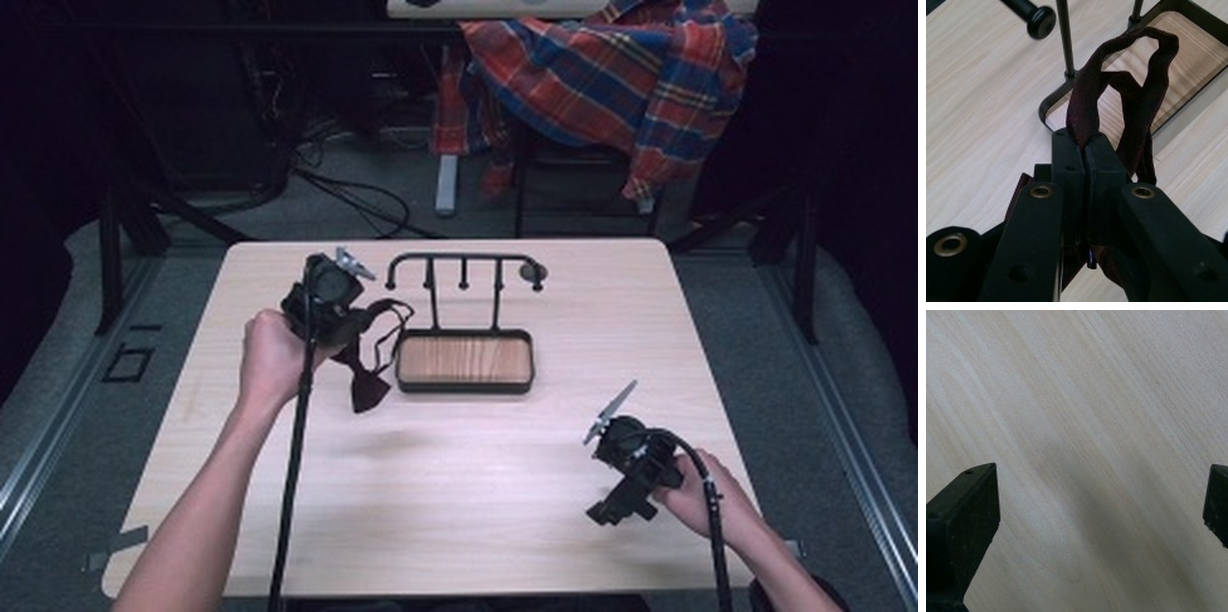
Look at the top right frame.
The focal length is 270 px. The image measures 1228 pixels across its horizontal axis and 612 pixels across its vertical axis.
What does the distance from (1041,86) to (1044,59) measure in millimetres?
35

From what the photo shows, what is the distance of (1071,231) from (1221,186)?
0.224 meters

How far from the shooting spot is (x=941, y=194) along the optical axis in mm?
280

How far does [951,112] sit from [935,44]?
0.106m

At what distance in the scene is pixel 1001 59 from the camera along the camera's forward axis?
32.5 cm

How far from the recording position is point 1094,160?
92 mm

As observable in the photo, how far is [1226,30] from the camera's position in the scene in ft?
0.942

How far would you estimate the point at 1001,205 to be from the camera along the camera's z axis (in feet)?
0.892

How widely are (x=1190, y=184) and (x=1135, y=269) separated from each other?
0.712 feet

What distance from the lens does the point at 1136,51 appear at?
298 millimetres

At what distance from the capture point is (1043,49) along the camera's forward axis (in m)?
0.324

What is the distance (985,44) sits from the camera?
0.334 metres

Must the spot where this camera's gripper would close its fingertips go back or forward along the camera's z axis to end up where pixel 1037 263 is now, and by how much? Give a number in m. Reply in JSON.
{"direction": "back", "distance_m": 0.061}

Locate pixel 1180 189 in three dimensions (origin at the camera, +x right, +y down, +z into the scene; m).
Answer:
(0.098, 0.036, 0.265)

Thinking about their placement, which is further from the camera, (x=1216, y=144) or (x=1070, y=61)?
(x=1216, y=144)

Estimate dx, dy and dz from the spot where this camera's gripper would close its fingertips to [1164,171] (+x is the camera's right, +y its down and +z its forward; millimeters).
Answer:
(82, 14, 158)

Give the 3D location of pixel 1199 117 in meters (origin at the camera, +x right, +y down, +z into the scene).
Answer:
(0.123, -0.034, 0.285)

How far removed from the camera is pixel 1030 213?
6.7 cm

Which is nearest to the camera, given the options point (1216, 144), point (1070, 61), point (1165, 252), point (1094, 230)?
point (1165, 252)

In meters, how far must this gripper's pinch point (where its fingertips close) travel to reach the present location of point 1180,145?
0.193

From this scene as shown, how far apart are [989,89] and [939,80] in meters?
0.069

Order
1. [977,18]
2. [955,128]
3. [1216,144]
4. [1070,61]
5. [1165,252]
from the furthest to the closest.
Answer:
[977,18] > [955,128] > [1216,144] > [1070,61] > [1165,252]

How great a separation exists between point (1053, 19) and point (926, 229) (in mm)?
257

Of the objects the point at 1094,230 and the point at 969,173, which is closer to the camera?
the point at 1094,230

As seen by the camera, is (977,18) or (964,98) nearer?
(964,98)

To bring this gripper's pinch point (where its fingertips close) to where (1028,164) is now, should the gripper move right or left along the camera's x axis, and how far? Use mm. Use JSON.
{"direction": "left", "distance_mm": 53}

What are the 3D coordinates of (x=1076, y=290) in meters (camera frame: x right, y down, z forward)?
(-0.001, 0.125, 0.245)
